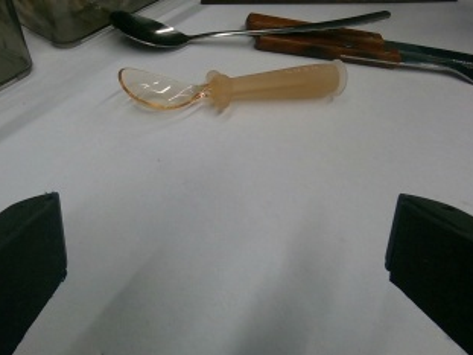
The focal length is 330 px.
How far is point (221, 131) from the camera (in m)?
0.176
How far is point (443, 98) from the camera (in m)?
0.214
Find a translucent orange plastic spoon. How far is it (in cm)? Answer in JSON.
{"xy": [311, 81], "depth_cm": 18.9}
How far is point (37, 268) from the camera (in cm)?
7.0
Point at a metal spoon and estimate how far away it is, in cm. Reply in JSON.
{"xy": [143, 29], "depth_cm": 20.4}
